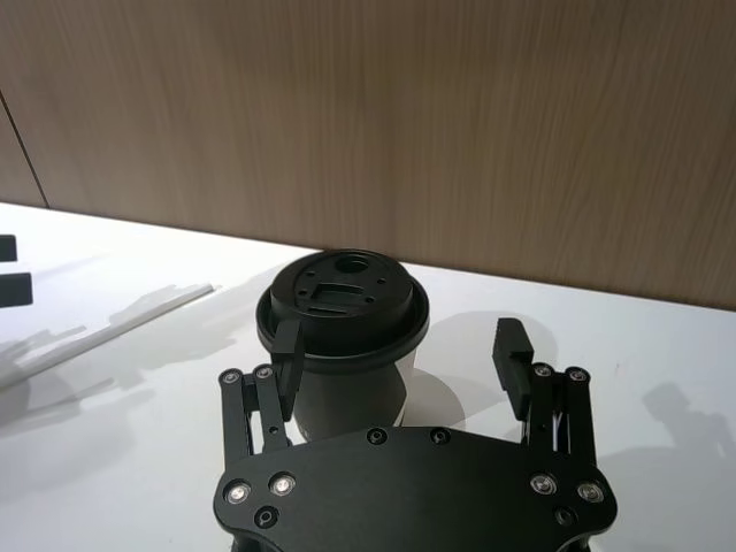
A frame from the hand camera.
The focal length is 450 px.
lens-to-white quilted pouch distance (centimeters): not in the image
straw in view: 1
